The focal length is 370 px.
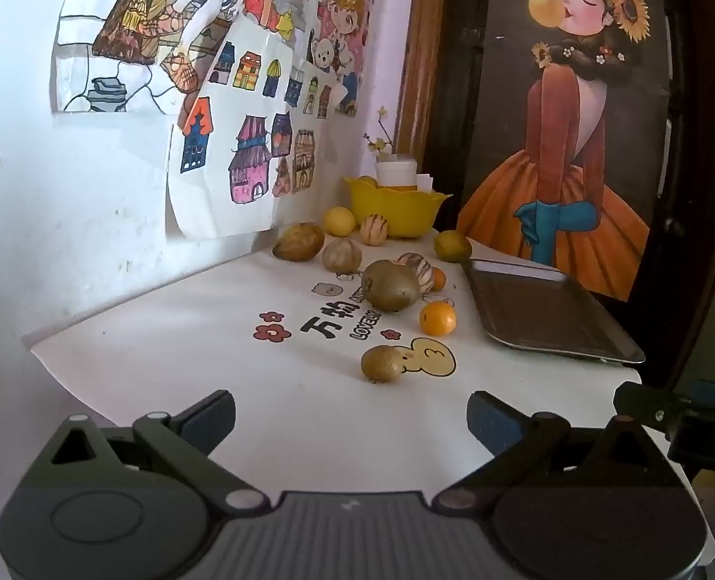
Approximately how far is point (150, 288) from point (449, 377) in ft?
0.96

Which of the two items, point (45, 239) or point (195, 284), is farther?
point (195, 284)

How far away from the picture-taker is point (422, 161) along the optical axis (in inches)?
31.58

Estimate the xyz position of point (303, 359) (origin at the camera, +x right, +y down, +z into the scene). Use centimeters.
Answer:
(-4.1, 5.2, 27.0)

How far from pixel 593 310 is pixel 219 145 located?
0.53m

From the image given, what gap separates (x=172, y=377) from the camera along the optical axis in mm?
216

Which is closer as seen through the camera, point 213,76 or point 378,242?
point 213,76

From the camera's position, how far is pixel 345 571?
0.04m

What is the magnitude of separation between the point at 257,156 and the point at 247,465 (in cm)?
38.0

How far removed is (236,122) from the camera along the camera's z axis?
1.224ft

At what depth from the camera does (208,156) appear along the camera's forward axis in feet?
1.16

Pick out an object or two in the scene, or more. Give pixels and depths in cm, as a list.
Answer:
- white table mat (230, 358): 25.2 cm
- large brown fruit (391, 286): 35.5 cm
- white jar (395, 170): 67.1 cm
- small brown fruit (381, 364): 24.7 cm
- yellow bowl (397, 207): 65.6 cm
- metal tray (544, 314): 43.6 cm

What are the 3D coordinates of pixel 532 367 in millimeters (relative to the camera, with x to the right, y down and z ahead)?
(163, 70, 305)

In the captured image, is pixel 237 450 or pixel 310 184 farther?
pixel 310 184

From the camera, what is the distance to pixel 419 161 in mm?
800

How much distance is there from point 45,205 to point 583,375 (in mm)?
487

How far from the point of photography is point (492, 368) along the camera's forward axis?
297mm

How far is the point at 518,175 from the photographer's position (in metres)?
0.92
